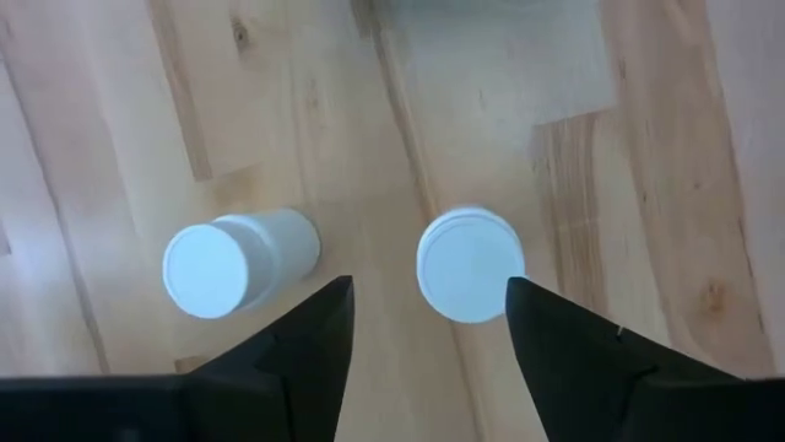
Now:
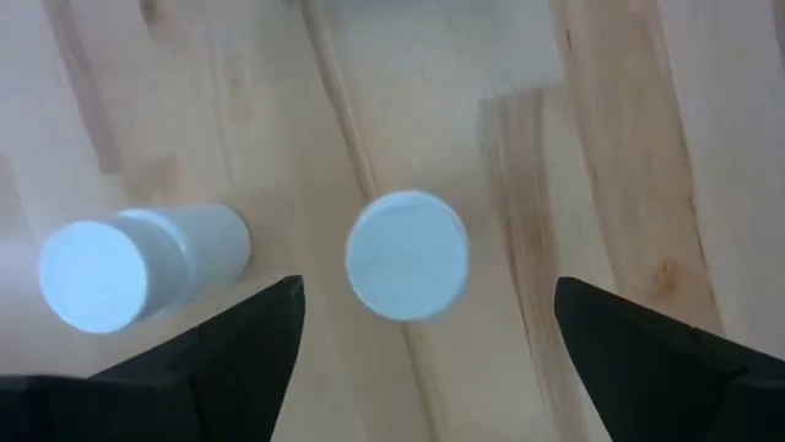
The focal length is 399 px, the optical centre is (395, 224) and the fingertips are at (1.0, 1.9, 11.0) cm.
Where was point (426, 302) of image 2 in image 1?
[484, 309]
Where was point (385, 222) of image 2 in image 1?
[452, 236]
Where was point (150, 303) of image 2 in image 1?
[247, 296]
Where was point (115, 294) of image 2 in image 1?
[221, 286]
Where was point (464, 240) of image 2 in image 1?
[519, 252]
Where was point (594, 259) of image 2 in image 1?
[639, 276]
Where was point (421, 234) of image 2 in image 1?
[483, 248]
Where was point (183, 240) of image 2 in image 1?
[271, 242]
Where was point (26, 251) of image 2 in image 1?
[132, 245]
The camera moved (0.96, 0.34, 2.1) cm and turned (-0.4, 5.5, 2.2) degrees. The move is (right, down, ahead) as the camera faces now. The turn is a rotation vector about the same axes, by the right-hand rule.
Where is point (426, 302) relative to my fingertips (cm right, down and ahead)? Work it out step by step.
Same point in image 1: (484, 309)
Lens distortion: small
With the camera's turn undone = (484, 309) rotated by (0.4, -5.5, -2.2) degrees = (447, 302)
Shift in x = 447 − 426 = 21 px
Pixels from centre = 447 − 395 = 52 px
Depth = (focal length × move right − pixels from centre × move ahead) / shift = (399 × 0.96 − 52 × 2.1) / 21 = (383.04 − 109.2) / 21 = 273.84 / 21 = 13.0 cm
Right of the camera = (x − centre x) × depth / focal length = (426 − 395) × 13.0 / 399 = 1.0 cm
Down from the camera = (y − centre y) × depth / focal length = (302 − 224) × 13.0 / 399 = 2.5 cm
Offset = (right, down, depth) − fingertips = (1.0, 2.5, 13.0) − (1.0, 1.9, 11.0) = (0.0, 0.6, 2.0) cm
Would closing now pinch that exact spot? no
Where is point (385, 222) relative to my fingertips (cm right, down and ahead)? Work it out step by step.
Same point in image 1: (452, 236)
Lens distortion: small
With the camera's turn undone = (452, 236) rotated by (0.4, -5.5, -2.2) degrees = (414, 232)
Shift in x = 414 − 385 = 29 px
Pixels from centre = 414 − 395 = 19 px
Depth = (focal length × move right − pixels from centre × move ahead) / shift = (399 × 0.96 − 19 × 2.1) / 29 = (383.04 − 39.9) / 29 = 343.14 / 29 = 11.8 cm
Right of the camera = (x − centre x) × depth / focal length = (385 − 395) × 11.8 / 399 = -0.3 cm
Down from the camera = (y − centre y) × depth / focal length = (222 − 224) × 11.8 / 399 = -0.1 cm
Offset = (right, down, depth) − fingertips = (-0.3, -0.1, 11.8) − (1.0, 1.9, 11.0) = (-1.3, -2.0, 0.8) cm
Would closing now pinch that exact spot? maybe
